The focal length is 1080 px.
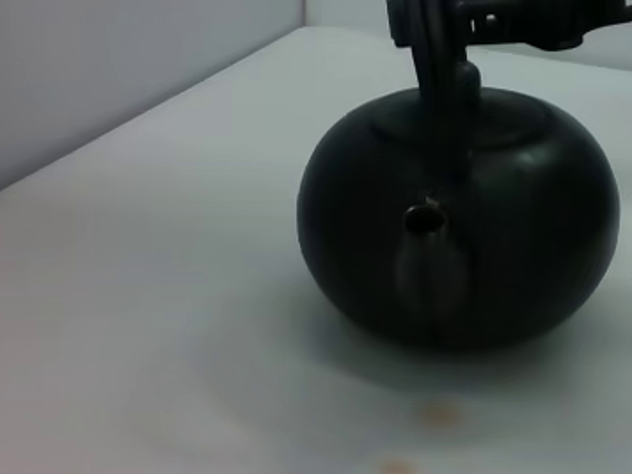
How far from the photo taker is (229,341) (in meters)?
0.459

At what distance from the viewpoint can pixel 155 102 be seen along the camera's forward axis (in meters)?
0.718

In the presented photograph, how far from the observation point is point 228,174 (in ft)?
2.025

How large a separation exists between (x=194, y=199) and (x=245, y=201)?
2.7cm

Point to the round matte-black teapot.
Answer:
[455, 221]

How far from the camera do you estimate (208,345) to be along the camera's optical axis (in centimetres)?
45.6

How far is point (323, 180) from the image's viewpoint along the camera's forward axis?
428mm

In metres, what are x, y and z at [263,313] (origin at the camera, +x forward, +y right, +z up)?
(0.480, -0.023, -0.034)

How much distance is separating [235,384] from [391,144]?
0.113 metres

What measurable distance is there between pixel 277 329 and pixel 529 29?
0.542 feet

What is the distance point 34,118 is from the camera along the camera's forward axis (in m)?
0.611

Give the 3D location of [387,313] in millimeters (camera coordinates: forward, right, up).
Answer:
(425, 28, -30)

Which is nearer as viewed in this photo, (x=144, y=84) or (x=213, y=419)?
(x=213, y=419)

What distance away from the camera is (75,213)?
56.7 centimetres

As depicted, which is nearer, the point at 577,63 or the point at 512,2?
the point at 512,2

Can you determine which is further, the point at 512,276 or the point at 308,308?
the point at 308,308

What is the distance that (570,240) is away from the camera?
409 millimetres

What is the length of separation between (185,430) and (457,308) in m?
0.111
